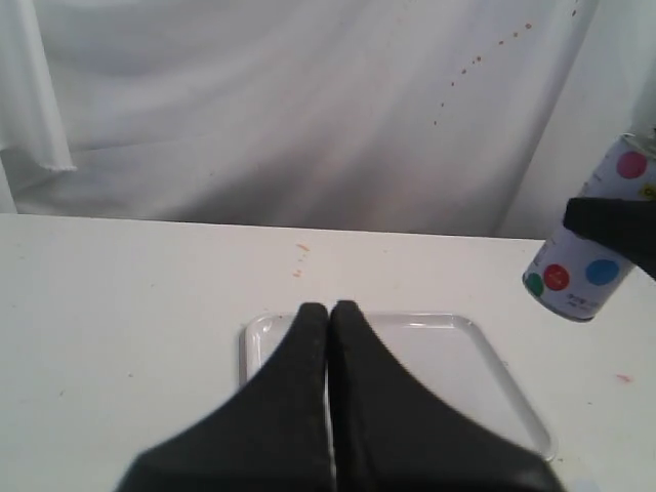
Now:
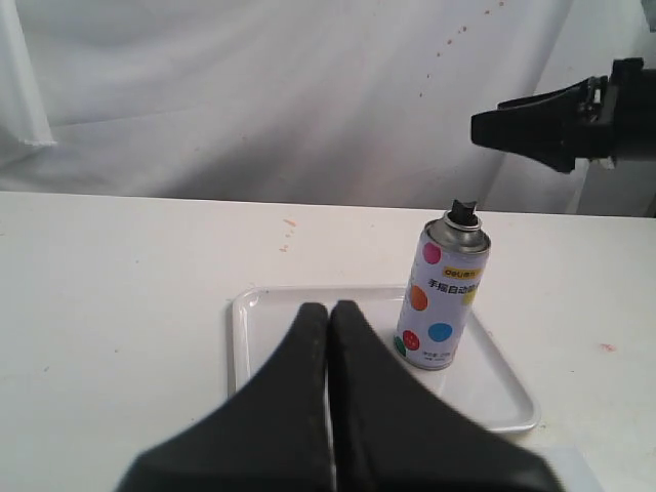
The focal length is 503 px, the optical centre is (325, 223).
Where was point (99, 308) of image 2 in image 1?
[112, 331]
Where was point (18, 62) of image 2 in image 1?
[42, 89]
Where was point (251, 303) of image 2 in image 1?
[265, 329]
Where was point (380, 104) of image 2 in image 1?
[393, 131]
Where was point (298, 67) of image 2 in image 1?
[313, 95]
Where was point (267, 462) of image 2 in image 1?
on the gripper
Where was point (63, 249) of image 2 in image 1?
[78, 272]
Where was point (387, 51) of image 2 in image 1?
[401, 80]
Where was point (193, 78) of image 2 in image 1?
[210, 106]
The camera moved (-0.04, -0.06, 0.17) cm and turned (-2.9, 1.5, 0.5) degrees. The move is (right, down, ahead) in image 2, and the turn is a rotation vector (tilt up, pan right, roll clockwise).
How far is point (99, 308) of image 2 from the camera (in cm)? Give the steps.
Same point in image 1: (112, 331)
Lens distortion: small
Without the rotation = (112, 331) rotated by (2.9, -1.5, -0.5) degrees = (99, 308)
Shift in x = 99 - 99 = 0 px, too small to triangulate
Depth by eye ~ 50.2 cm
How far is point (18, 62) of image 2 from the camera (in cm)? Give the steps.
Same point in image 1: (42, 89)
Lens distortion: small
Without the rotation = (42, 89) rotated by (2.9, -1.5, -0.5) degrees = (19, 62)
Shift in x = 19 - 18 = 1 px, too small to triangulate
Depth by eye ~ 69.3 cm
